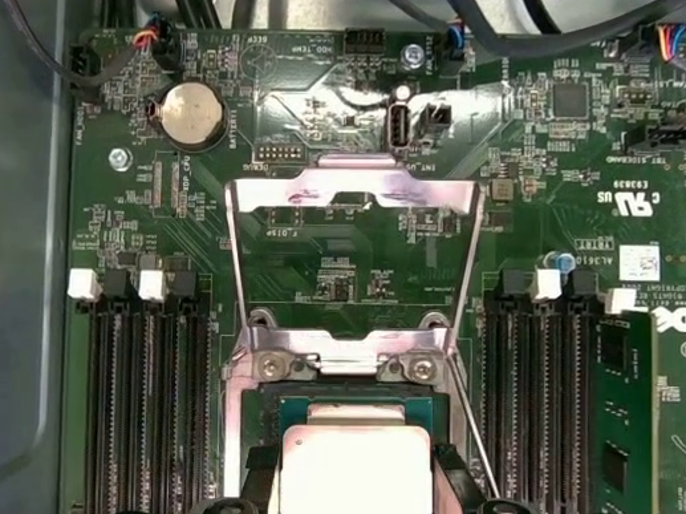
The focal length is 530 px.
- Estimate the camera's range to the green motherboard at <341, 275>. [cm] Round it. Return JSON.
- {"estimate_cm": 17}
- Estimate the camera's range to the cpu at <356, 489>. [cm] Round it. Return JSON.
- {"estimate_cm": 15}
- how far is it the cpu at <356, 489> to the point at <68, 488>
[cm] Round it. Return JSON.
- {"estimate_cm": 9}
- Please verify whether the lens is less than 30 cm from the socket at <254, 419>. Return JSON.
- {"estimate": true}
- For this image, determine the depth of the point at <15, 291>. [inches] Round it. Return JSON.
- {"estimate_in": 6}
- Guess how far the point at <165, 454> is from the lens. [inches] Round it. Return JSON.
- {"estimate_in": 6}
